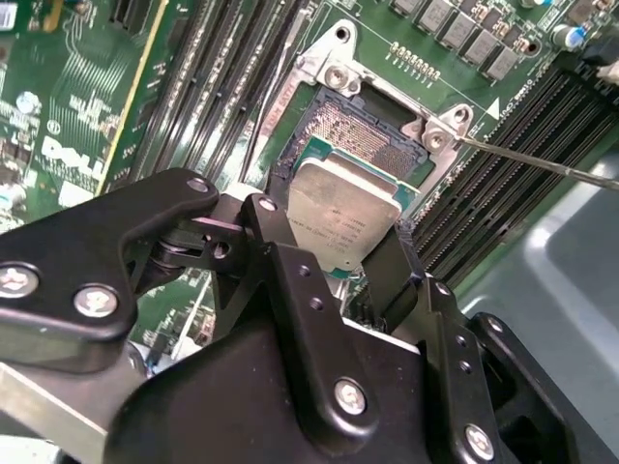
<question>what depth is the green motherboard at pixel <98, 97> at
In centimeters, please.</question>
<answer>14.7</answer>
